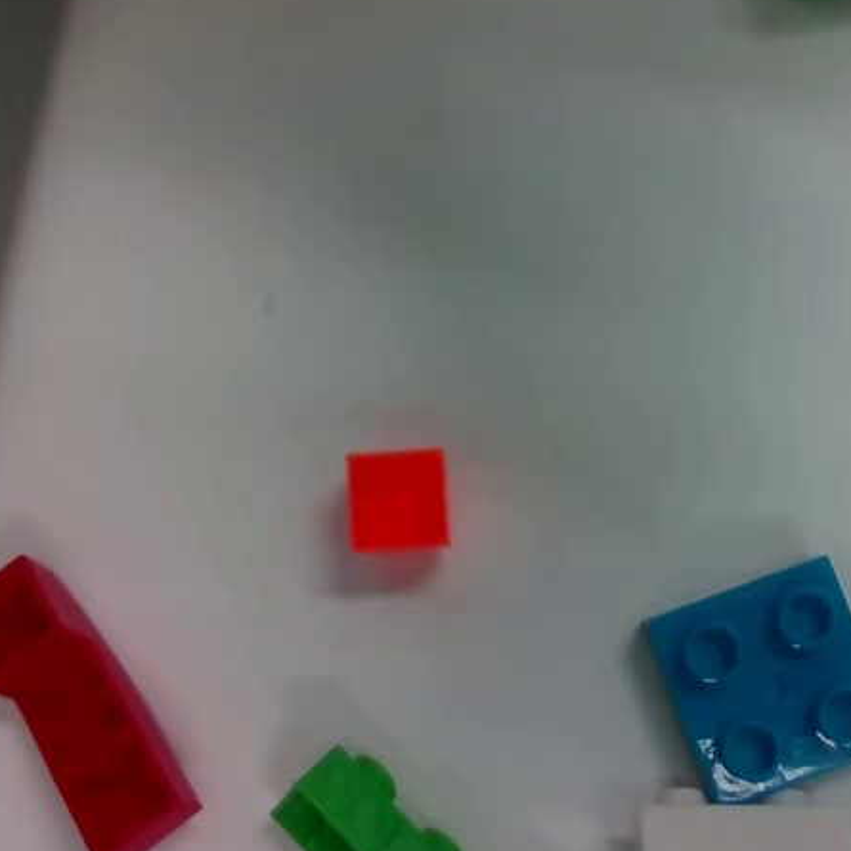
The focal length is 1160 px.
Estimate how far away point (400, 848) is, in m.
0.177
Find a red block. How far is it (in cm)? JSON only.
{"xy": [33, 649], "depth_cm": 18.5}
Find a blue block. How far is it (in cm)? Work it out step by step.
Pixel: (781, 702)
Opposite edges: (738, 588), (808, 776)
Size in pixels = √((808 − 738)² + (776 − 588)²) = 201 px
True size ≈ 3.1 cm
Distance from the camera = focal length × true size ÷ size in pixels = 1160 × 3.1 ÷ 201 = 17.9 cm
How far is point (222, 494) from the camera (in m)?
0.200
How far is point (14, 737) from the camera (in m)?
0.194
